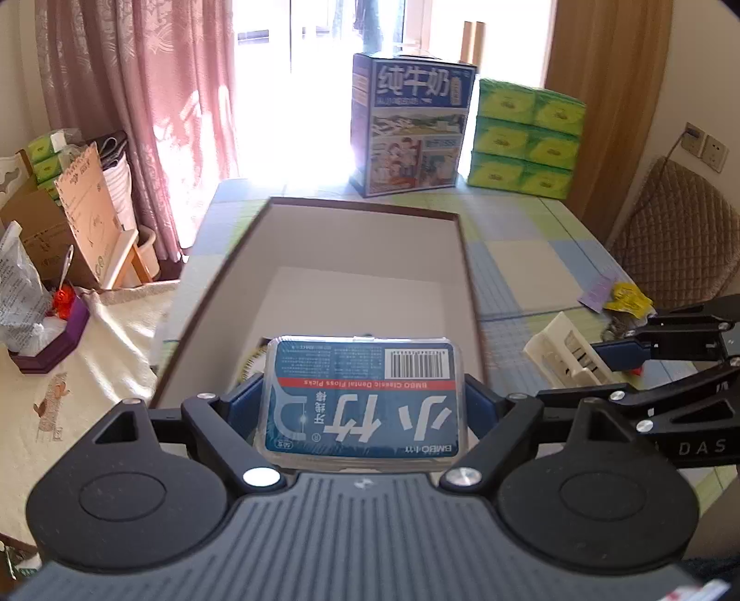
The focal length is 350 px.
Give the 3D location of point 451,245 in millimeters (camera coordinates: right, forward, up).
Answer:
(110, 424, 63)

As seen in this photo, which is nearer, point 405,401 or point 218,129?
point 405,401

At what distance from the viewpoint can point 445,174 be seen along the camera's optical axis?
693 mm

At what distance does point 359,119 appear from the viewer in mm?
582

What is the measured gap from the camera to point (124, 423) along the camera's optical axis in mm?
74

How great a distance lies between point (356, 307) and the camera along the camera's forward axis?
44.9 cm

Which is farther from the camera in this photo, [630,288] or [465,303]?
[630,288]

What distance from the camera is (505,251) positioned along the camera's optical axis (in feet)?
1.85

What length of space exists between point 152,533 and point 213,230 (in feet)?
1.95

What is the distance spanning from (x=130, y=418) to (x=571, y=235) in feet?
2.50

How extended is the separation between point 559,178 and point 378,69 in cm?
49.3

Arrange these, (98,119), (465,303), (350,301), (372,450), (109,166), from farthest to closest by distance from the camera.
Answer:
(98,119)
(109,166)
(350,301)
(465,303)
(372,450)

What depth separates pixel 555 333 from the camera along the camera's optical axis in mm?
161

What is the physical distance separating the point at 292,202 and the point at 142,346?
572 mm

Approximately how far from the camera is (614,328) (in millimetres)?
421

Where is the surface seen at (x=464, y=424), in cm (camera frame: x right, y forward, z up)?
(3.7, 11.8, -4.8)

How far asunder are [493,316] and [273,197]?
0.34 metres

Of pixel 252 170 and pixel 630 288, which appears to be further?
pixel 252 170

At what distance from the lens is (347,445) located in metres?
0.12

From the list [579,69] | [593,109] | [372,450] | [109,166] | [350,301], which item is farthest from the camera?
[109,166]

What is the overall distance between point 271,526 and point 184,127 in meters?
1.68

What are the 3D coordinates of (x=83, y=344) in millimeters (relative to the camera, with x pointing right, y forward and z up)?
(-743, 684, -131)

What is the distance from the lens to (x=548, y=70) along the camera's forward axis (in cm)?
61.1
